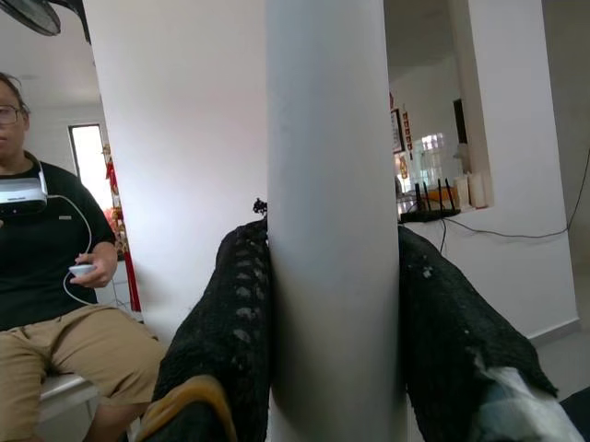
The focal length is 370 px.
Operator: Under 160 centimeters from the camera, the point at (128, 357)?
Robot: Yep
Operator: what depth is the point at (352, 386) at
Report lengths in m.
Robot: Approximately 0.072 meters
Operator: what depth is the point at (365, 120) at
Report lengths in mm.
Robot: Approximately 73 millimeters
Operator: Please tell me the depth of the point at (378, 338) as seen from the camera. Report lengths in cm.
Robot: Approximately 7.3 centimeters
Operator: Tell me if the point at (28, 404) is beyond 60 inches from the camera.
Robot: Nope
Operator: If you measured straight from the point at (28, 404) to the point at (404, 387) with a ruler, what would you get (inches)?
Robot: Approximately 42.7 inches
